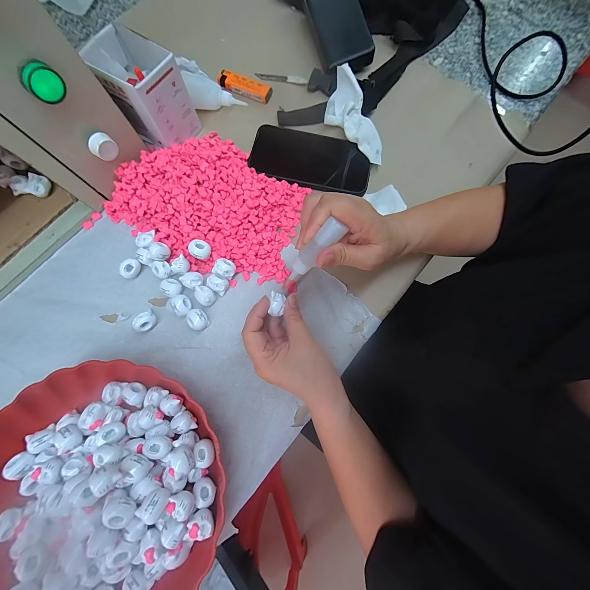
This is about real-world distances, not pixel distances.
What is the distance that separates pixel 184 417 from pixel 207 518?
92 mm

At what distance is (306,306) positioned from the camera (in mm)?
326

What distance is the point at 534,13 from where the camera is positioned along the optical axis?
440 millimetres

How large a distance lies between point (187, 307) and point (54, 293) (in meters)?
0.175

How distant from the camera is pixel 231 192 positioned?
320 mm

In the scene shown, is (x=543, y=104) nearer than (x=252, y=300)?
No

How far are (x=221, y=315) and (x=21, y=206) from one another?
29.4 centimetres

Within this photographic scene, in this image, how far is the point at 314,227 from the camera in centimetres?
22.9

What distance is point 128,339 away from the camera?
319mm

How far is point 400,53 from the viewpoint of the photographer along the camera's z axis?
0.402 m

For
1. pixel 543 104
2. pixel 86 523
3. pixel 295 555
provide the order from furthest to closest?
1. pixel 295 555
2. pixel 543 104
3. pixel 86 523

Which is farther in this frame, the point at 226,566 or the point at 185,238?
the point at 226,566

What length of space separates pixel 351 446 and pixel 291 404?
7.6 cm

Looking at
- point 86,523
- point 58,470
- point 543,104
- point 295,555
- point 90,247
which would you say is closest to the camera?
point 86,523

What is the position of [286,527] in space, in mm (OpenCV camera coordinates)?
(-29, 755, 863)

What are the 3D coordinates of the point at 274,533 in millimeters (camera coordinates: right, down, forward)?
(-81, 916, 1019)

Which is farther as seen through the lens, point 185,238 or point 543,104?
point 543,104

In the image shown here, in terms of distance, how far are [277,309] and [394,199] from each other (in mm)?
216

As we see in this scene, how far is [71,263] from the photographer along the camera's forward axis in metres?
0.342

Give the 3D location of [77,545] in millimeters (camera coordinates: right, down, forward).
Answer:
(-197, 227, 241)

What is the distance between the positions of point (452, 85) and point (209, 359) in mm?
529

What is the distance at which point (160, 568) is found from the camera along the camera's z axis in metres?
0.247

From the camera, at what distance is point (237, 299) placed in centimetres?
33.0
